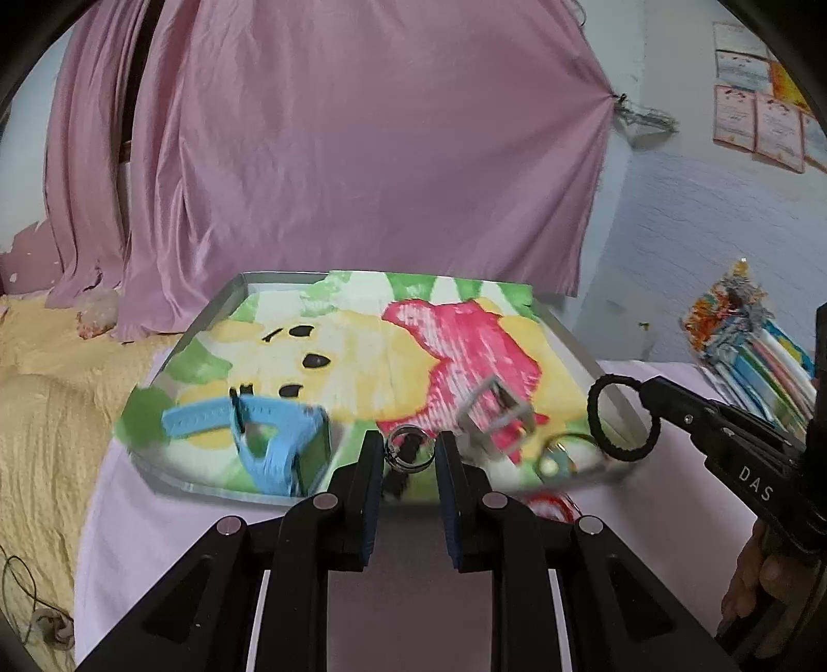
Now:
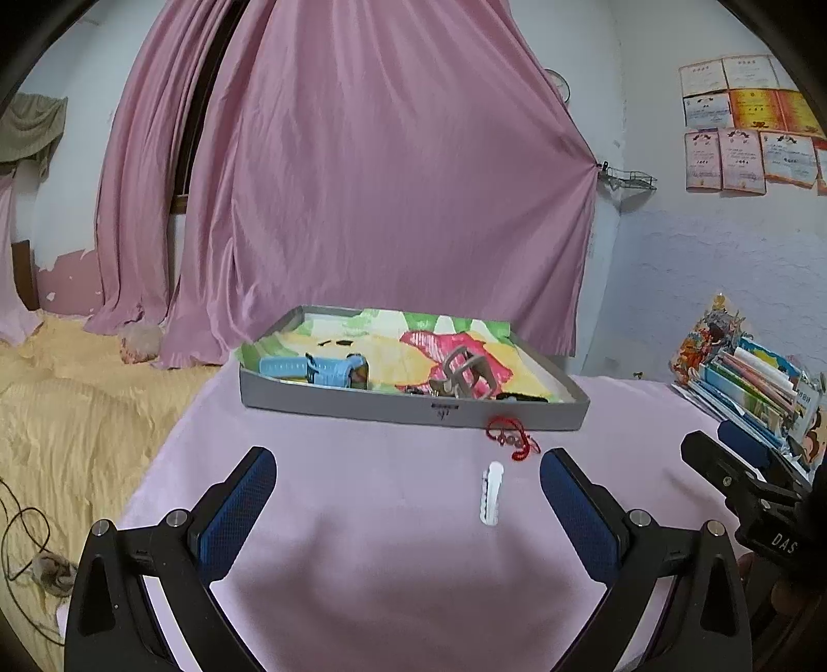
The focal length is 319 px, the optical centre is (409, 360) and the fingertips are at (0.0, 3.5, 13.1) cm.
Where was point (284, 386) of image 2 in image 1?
[185, 487]
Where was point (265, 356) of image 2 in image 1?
[175, 397]
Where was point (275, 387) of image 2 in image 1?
[179, 485]
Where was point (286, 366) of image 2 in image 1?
[203, 415]
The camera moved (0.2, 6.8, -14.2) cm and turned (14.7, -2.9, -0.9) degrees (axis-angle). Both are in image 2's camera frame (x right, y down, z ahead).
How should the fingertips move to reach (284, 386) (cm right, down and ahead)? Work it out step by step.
Match in image 1: (185, 487)
Lens distortion: too large to triangulate
Depth ≈ 25.0 cm
Right of the camera ≈ -10.4 cm
Down from the camera ≈ 2.2 cm
From the fingertips = (right, down, depth) − fingertips = (-10.4, 2.2, 25.0) − (0.0, 3.5, 13.1) = (-10.4, -1.3, 11.9) cm
Between the fingers? no
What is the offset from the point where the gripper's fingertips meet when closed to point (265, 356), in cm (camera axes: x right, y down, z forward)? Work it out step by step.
Match in image 1: (175, 397)
Lens distortion: significant, but it mostly cancels in the depth
Corrected for the turn = (175, 397) rotated by (-14.7, 2.9, 0.9) degrees = (184, 478)
Parallax in y = 478 − 356 = 122 px
Pixels from centre = 478 − 360 = 118 px
Depth = (focal length × move down − pixels from centre × move ahead) / parallax = (319 × 6.8 − 118 × (-14.2)) / 122 = (2169.2 − (-1675.6)) / 122 = 3844.8 / 122 = 31.5 cm
Right of the camera ≈ -15.4 cm
Down from the camera ≈ -0.4 cm
From the fingertips = (right, down, depth) − fingertips = (-15.4, -0.4, 31.5) − (0.0, 3.5, 13.1) = (-15.4, -3.9, 18.4) cm
Between the fingers? no
